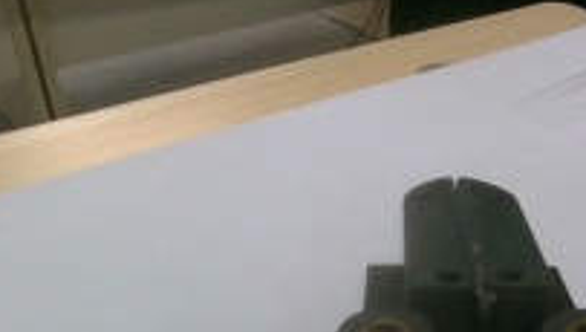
<question>closer to camera: the point at 232,108 or the point at 4,99?</question>
<answer>The point at 232,108</answer>
<question>Which is farther out, the point at 111,116 or the point at 370,330?</question>
<answer>The point at 111,116</answer>
<question>What's the camera-distance offset of the point at 56,134 beyond the point at 457,290?</question>
<answer>13.5 inches</answer>
